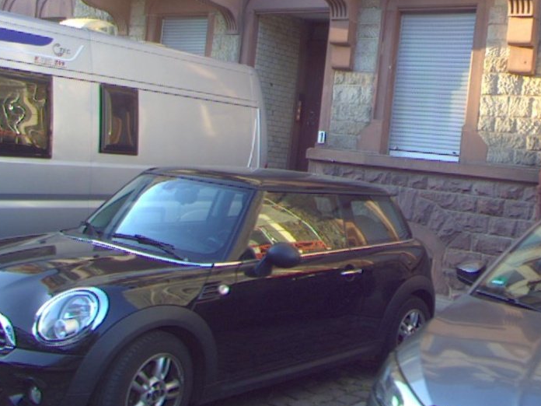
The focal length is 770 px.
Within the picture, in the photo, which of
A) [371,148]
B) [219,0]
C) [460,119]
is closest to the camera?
[460,119]

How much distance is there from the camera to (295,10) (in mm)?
10917

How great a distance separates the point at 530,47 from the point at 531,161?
127cm

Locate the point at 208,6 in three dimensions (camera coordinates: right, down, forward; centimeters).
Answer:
(-85, -272, 1130)

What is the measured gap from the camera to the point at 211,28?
39.0 ft

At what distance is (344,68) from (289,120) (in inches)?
87.4

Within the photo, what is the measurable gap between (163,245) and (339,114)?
6.18 metres

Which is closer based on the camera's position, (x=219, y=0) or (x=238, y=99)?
(x=238, y=99)

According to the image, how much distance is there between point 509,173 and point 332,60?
9.92 feet

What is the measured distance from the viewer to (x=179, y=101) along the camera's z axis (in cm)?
762

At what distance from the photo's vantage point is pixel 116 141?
7.03 metres

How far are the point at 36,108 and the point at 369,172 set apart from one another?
4416mm

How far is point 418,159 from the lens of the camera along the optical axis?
31.9 ft

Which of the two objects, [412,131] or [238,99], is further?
[412,131]

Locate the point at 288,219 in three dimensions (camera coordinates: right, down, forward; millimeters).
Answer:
(176, 140, 6682)

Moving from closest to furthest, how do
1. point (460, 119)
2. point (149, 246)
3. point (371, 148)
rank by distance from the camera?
point (149, 246) → point (460, 119) → point (371, 148)

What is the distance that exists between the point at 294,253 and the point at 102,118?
3.09 m

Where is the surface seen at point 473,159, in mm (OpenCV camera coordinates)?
(2453, -499, 9005)

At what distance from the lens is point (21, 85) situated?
21.2 ft

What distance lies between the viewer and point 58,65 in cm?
661

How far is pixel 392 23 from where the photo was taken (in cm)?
985

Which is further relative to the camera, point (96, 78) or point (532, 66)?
point (532, 66)

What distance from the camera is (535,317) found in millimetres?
3227
